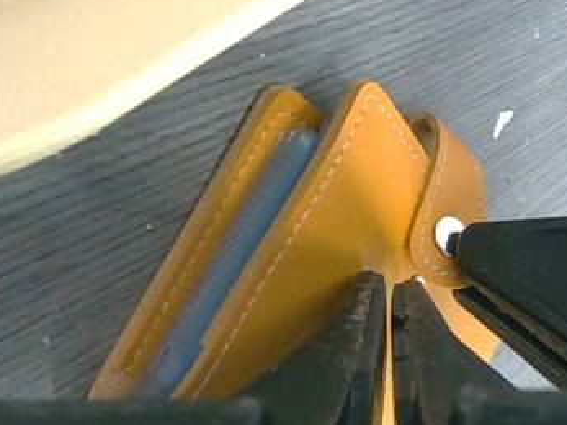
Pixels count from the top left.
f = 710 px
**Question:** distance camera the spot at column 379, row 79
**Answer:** 15.2 cm, roughly.

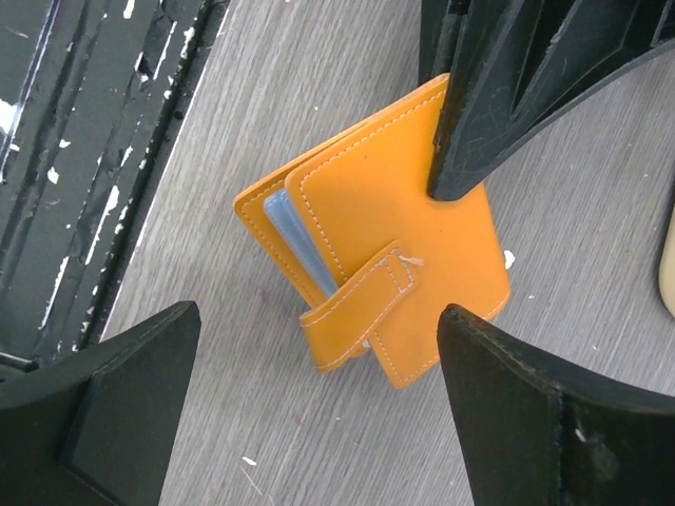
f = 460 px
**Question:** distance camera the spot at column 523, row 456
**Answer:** 8.8 cm, roughly.

